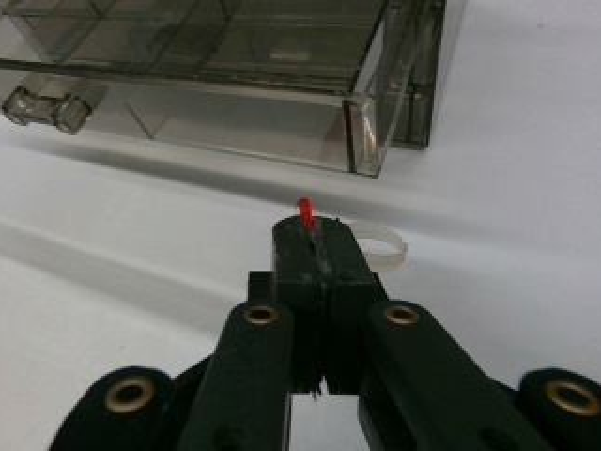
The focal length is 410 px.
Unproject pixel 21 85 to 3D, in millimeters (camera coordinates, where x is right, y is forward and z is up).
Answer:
(-99, 137, 50)

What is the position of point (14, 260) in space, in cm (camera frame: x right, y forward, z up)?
(-15.4, 20.8, -1.9)

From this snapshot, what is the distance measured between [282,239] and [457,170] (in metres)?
0.128

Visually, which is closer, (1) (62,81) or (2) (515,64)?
(1) (62,81)

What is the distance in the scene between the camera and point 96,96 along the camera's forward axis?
126 millimetres

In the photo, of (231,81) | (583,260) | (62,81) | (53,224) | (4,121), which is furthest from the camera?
(4,121)

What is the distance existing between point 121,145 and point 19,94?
0.354 feet

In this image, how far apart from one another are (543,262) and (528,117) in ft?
0.259

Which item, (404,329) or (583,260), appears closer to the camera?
(404,329)

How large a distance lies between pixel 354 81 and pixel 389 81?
0.078 feet

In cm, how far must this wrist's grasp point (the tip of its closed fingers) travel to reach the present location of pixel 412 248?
7.6

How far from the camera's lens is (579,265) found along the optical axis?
159 millimetres

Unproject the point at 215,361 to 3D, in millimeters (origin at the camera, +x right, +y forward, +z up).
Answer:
(-13, 59, -20)

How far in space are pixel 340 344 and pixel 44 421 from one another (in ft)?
0.487

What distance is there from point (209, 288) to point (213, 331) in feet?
0.067

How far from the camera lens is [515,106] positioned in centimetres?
20.8

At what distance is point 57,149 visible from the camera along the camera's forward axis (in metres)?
0.255

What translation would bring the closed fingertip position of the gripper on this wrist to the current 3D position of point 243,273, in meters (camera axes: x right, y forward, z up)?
(-0.027, 0.068, -0.015)

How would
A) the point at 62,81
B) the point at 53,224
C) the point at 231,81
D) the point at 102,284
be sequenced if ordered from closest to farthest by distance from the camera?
1. the point at 231,81
2. the point at 62,81
3. the point at 102,284
4. the point at 53,224

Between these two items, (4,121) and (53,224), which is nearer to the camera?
(53,224)

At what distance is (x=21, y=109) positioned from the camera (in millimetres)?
139

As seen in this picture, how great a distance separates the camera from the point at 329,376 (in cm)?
7.9

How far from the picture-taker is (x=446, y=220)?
0.586ft

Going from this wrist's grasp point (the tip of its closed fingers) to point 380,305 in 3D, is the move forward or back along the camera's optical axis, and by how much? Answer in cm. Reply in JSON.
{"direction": "back", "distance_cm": 3.8}

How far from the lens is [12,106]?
137mm

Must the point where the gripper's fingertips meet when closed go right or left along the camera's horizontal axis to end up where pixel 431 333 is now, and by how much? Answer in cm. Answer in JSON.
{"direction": "right", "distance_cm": 2.0}

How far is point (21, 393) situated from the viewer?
16.5 centimetres
